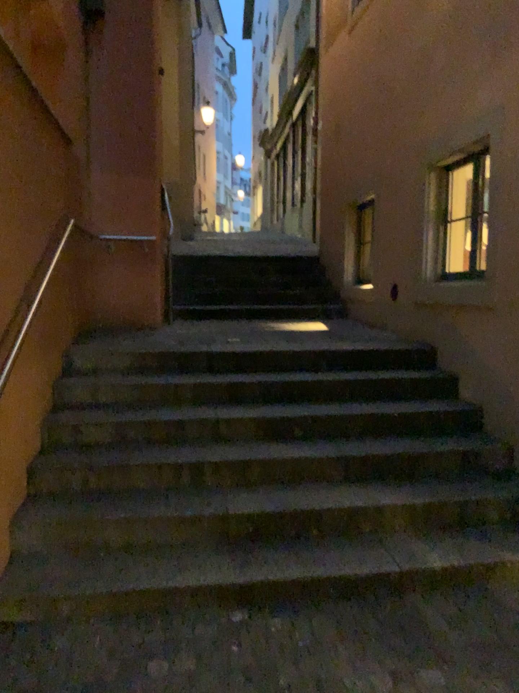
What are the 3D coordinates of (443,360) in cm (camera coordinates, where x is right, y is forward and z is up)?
(139, 434, -16)

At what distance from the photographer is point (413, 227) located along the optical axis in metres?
4.88

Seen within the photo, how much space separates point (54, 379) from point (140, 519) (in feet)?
4.53

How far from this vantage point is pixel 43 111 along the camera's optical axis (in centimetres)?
343

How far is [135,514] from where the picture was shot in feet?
9.24

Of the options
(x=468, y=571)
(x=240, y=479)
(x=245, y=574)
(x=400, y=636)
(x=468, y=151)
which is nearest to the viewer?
(x=400, y=636)

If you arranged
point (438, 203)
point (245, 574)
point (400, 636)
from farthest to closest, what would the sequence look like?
point (438, 203) → point (245, 574) → point (400, 636)

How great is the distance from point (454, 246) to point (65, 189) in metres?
2.86

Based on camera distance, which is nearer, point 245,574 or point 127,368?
point 245,574

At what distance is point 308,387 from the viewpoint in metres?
3.95

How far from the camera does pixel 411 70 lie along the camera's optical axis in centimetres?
475

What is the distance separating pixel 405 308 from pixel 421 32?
2.20 metres

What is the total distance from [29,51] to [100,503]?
308cm

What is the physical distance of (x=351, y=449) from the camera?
3355 mm

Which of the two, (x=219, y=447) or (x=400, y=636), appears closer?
(x=400, y=636)

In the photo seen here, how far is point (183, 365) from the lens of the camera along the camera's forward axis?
13.5ft

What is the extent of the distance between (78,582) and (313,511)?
115 cm

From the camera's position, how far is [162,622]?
7.77ft

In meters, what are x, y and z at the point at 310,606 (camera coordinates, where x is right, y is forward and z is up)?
(0.23, 2.55, -1.18)

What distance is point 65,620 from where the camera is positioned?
237 cm

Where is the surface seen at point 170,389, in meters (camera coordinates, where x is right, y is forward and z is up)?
(-0.58, 3.81, -0.34)

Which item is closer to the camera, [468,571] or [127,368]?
[468,571]

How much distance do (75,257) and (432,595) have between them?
323cm
